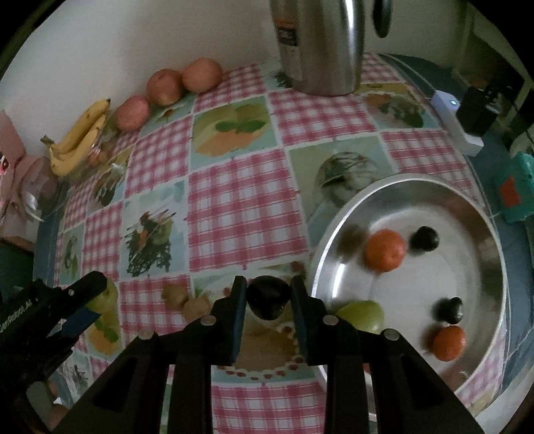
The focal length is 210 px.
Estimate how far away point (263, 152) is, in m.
0.224
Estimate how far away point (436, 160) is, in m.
0.178
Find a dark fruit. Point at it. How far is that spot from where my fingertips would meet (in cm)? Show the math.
Where the fingertips would meet: at (267, 285), depth ≈ 12.9 cm
Dark fruit: at (269, 297), depth ≈ 11.1 cm
Ahead = object depth − fingertip depth = 11.1 − 12.9 = -1.8 cm
Right of the fingertips ≈ 0.1 cm
Down from the fingertips ≈ 0.2 cm
Total distance = √(ahead² + right² + down²) = √((-1.8)² + 0.1² + 0.2²) = 1.8 cm
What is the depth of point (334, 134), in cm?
21.4
